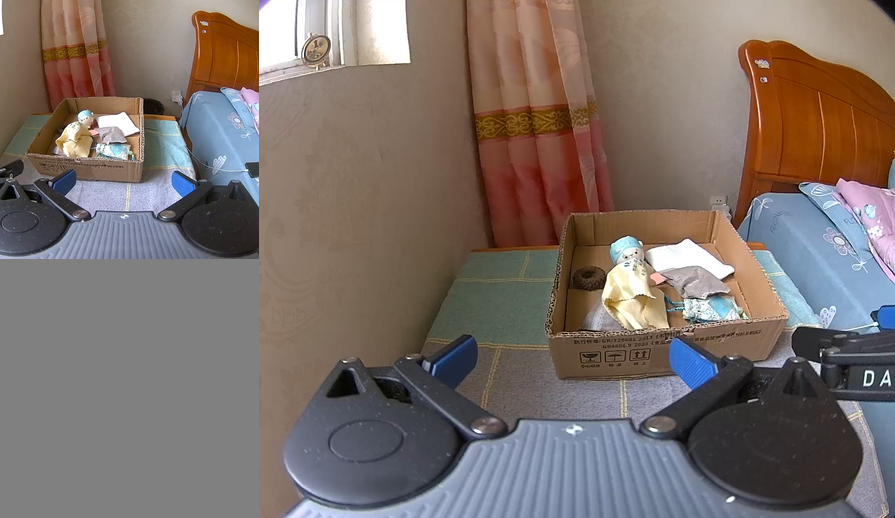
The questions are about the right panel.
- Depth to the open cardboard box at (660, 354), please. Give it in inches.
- 10.9 inches
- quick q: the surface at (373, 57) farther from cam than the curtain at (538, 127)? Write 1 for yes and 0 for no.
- 0
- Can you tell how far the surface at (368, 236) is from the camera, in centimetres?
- 28.3 centimetres
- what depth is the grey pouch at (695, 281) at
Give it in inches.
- 14.0 inches
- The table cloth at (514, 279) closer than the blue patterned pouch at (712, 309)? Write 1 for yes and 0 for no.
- 0
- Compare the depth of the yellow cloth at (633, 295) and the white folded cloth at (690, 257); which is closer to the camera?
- the yellow cloth
